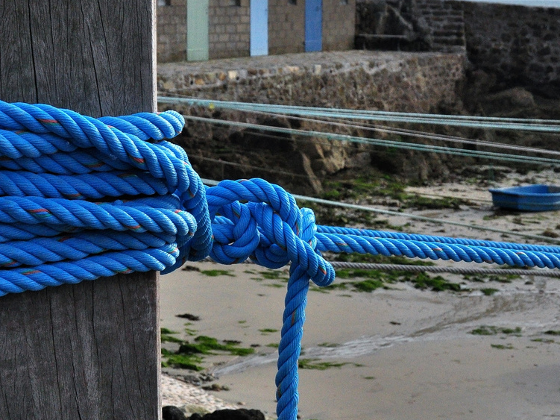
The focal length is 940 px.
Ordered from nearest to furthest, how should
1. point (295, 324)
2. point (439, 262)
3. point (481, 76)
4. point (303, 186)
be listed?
point (295, 324), point (439, 262), point (303, 186), point (481, 76)

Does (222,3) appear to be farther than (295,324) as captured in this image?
Yes

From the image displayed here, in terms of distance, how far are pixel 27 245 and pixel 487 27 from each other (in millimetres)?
24389

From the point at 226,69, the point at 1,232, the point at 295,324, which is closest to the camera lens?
the point at 1,232

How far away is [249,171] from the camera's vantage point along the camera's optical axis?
14.6 meters

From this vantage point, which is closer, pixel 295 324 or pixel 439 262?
pixel 295 324

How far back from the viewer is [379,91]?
21131 mm

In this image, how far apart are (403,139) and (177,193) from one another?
17.5 metres

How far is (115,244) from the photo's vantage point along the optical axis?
0.95 m

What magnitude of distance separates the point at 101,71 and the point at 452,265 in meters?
10.1

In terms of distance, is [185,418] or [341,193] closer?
[185,418]

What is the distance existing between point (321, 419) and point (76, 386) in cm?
607

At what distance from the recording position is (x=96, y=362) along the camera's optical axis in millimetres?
972

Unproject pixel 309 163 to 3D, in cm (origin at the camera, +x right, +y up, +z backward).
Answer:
(46, 75, -1509)

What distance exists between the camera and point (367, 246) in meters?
1.65

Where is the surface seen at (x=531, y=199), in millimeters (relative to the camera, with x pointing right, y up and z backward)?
(3935, 159, -14882)

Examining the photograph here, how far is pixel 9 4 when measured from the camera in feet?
2.99

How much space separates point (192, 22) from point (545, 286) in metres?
11.2

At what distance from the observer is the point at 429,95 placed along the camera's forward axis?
22.7 meters

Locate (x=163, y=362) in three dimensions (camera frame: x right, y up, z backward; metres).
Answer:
(-0.96, -1.26, -7.63)

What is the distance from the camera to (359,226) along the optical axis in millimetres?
13876

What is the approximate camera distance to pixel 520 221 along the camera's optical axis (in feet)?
47.1

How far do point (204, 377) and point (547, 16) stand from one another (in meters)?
18.4
